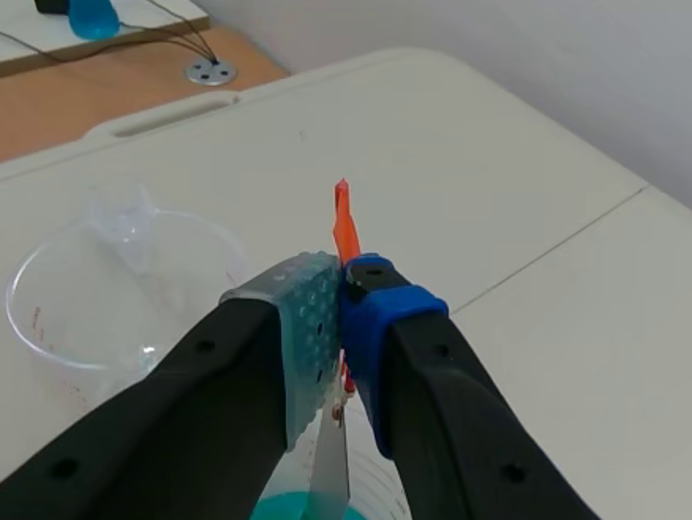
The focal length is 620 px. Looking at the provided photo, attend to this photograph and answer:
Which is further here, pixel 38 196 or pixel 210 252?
pixel 38 196

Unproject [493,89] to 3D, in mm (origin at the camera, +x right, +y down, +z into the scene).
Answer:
(143, -166, 591)

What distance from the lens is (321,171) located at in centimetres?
48.0

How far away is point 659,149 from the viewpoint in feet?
1.815

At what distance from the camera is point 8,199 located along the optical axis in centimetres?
42.2

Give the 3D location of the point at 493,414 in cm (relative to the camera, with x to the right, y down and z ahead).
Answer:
(1.8, 1.9, 7.5)

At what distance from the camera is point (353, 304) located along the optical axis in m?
0.117

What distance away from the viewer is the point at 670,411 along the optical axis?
36.1 centimetres

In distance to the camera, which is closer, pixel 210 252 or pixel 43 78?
pixel 210 252

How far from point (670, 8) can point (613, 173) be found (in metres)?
0.143

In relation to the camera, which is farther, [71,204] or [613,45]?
[613,45]

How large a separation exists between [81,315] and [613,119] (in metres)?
0.495

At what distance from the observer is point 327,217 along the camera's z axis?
446 millimetres

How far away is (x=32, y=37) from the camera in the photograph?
0.943 meters

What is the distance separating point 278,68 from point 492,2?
0.434 meters

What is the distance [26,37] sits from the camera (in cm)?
94.2

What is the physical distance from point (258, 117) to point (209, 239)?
0.698 ft

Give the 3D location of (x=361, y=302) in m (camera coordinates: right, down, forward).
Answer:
(0.003, 0.008, 0.113)

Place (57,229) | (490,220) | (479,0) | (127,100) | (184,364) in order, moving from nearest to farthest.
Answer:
(184,364), (57,229), (490,220), (479,0), (127,100)

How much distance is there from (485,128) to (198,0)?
742 mm

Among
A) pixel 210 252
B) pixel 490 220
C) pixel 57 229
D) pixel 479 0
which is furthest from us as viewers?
pixel 479 0

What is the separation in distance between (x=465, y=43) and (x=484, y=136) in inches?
7.69

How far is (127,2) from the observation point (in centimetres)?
104.4
